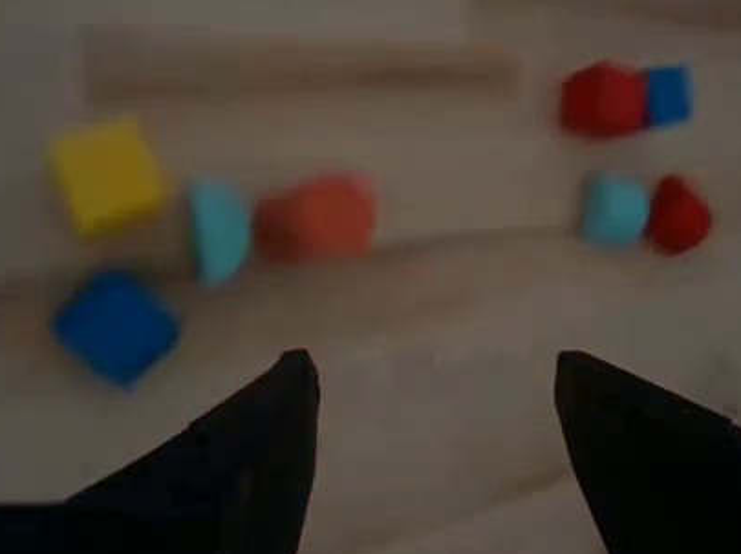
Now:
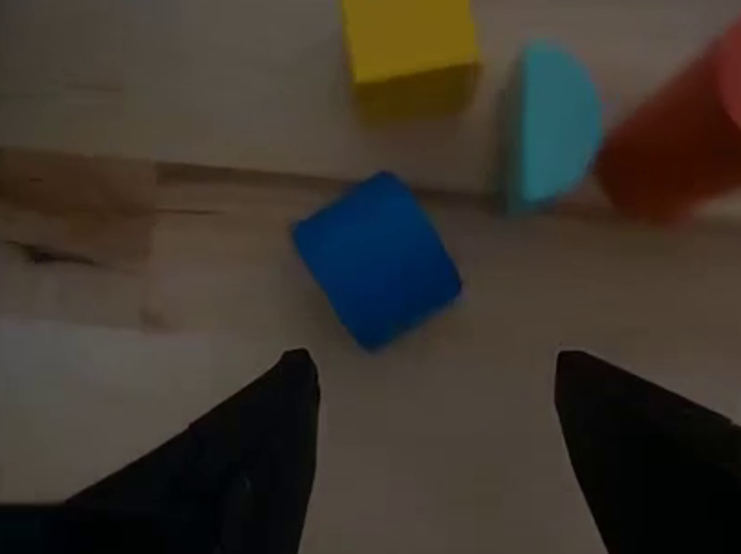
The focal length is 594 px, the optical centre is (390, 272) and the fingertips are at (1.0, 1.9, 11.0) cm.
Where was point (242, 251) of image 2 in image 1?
[8, 347]
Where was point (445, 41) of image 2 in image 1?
[139, 190]
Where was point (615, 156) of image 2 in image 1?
[262, 237]
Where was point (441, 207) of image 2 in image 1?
[156, 283]
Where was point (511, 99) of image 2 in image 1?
[189, 211]
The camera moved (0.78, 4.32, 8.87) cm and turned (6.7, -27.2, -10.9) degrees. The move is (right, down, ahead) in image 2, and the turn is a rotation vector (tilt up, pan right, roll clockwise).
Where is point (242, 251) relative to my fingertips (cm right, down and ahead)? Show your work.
Same point in image 1: (8, 347)
Lens distortion: small
With the camera's turn undone = (8, 347) rotated by (-6.7, 27.2, 10.9) degrees = (317, 363)
Parallax in y = 363 - 251 = 112 px
Pixels from centre = 363 - 272 = 91 px
Depth = (focal length · move down - pixels from centre · move ahead) / parallax = (594 · 4.32 - 91 · 8.87) / 112 = (2566.08 - 807.17) / 112 = 1758.91 / 112 = 15.7 cm
Right of the camera = (x - centre x) · depth / focal length = (242 - 390) · 15.7 / 594 = -3.9 cm
Down from the camera = (y - centre y) · depth / focal length = (251 - 272) · 15.7 / 594 = -0.6 cm
From the fingertips = (right, down, depth) - fingertips = (-3.9, -0.6, 15.7) - (1.0, 1.9, 11.0) = (-4.9, -2.5, 4.7) cm
Between the fingers? no
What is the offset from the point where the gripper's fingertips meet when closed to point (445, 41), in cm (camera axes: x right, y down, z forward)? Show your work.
Same point in image 1: (139, 190)
Lens distortion: small
With the camera's turn undone = (139, 190) rotated by (-6.7, 27.2, 10.9) degrees = (446, 248)
Parallax in y = 248 - 41 = 207 px
Pixels from centre = 248 - 272 = -24 px
Depth = (focal length · move down - pixels from centre · move ahead) / parallax = (594 · 4.32 - (-24) · 8.87) / 207 = (2566.08 - (-212.88)) / 207 = 2778.96 / 207 = 13.4 cm
Right of the camera = (x - centre x) · depth / focal length = (445 - 390) · 13.4 / 594 = 1.2 cm
Down from the camera = (y - centre y) · depth / focal length = (41 - 272) · 13.4 / 594 = -5.2 cm
From the fingertips = (right, down, depth) - fingertips = (1.2, -5.2, 13.4) - (1.0, 1.9, 11.0) = (0.2, -7.1, 2.4) cm
Between the fingers? no
